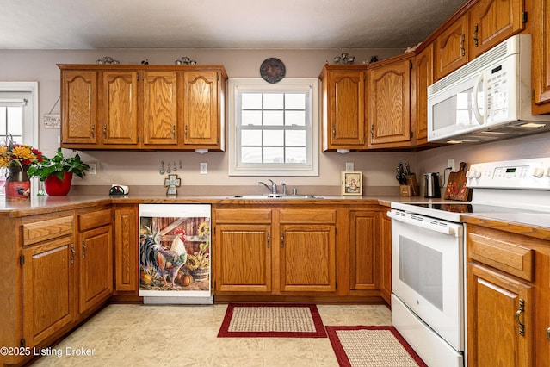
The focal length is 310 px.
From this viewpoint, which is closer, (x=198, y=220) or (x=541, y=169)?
(x=541, y=169)

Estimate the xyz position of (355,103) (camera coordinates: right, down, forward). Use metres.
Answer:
(0.75, -0.75, 2.95)

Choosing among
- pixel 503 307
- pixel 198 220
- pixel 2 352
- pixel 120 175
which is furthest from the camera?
pixel 120 175

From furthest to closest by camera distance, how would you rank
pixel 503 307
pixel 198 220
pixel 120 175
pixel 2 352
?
pixel 120 175 → pixel 198 220 → pixel 2 352 → pixel 503 307

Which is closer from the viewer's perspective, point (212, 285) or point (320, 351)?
point (320, 351)

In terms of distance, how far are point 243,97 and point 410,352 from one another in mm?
2688

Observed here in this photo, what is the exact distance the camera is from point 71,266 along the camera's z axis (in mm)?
2089

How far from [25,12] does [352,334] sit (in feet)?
11.9

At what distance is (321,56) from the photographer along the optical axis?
3.28 m

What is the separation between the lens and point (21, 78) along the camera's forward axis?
3.28 metres

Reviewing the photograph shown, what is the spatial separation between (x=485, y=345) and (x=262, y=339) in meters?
1.28

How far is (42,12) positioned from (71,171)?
1381 millimetres

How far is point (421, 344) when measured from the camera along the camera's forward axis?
1.83 meters

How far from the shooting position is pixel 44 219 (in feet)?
6.05

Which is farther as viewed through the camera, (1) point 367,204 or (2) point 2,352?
(1) point 367,204

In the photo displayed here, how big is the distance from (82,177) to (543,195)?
3.73m

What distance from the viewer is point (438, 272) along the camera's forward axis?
1.67 meters

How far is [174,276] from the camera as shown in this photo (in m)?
2.60

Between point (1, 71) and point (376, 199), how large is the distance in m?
3.99

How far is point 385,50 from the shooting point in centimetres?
329

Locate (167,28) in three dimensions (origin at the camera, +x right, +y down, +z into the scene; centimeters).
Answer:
(-98, -141, 286)

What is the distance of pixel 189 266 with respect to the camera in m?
2.60

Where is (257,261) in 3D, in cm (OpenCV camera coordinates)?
(-14, 65, 262)
